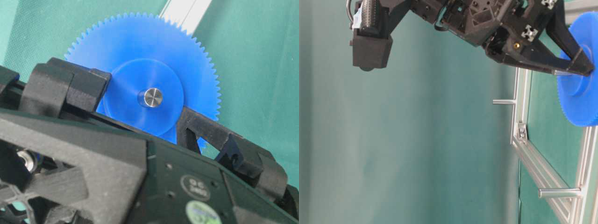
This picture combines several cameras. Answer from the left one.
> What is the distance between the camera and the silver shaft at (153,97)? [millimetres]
172
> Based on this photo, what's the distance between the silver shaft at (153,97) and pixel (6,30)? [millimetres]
145
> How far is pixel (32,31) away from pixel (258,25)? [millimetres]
196
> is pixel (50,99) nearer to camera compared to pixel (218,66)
yes
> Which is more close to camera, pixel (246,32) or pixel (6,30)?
pixel (6,30)
